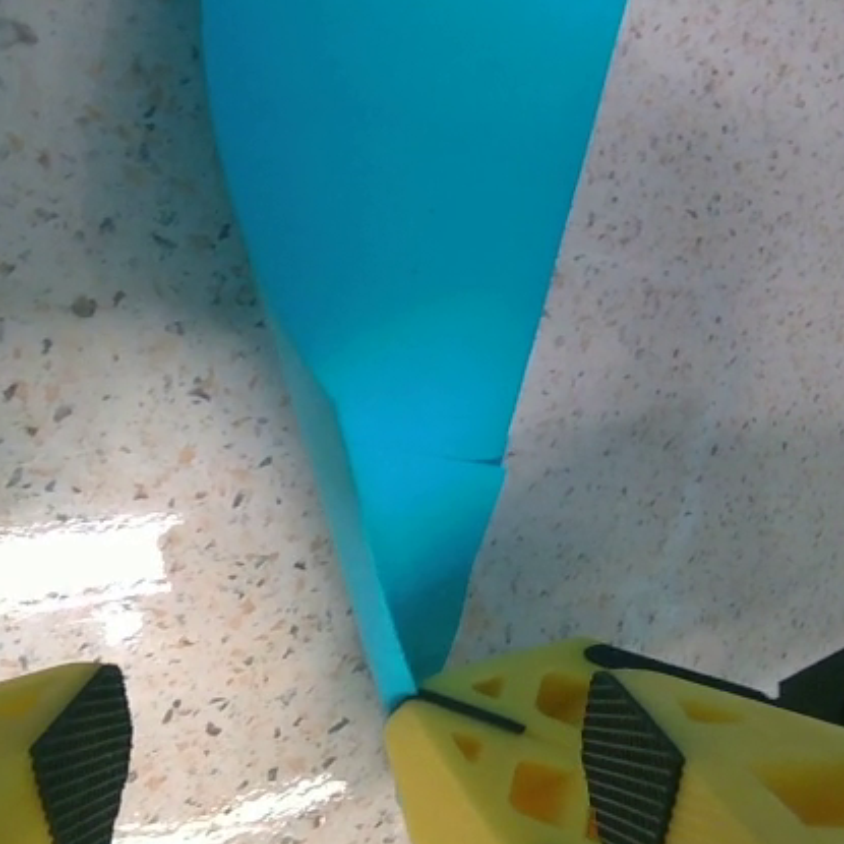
Question: From where this photo was taken, how far away is the teal paper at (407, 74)? Round it.
Answer: 5 inches

Question: Per the end effector's camera, does it need to go up or down to point at the teal paper?
Answer: Up

